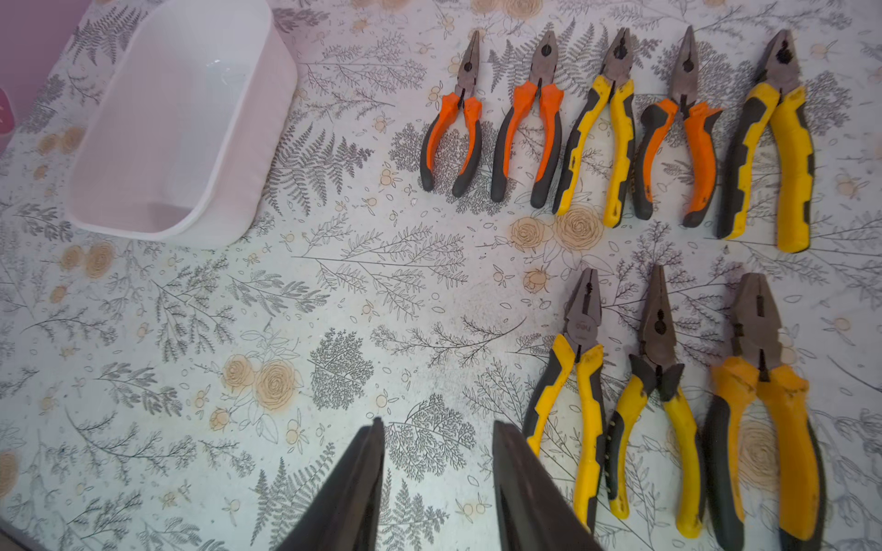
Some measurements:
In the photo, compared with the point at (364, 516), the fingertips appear higher.
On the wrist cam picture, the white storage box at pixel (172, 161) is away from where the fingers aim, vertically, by 3.3 cm up.
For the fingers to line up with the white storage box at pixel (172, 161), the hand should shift 30.3 cm to the left.
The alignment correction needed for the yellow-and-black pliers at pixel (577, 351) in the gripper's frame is 10.2 cm to the right and 6.0 cm down.
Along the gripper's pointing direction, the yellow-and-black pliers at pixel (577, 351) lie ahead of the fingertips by 11.3 cm.
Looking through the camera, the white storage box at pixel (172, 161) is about 35.6 cm away.
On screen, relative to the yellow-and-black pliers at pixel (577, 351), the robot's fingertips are lower.
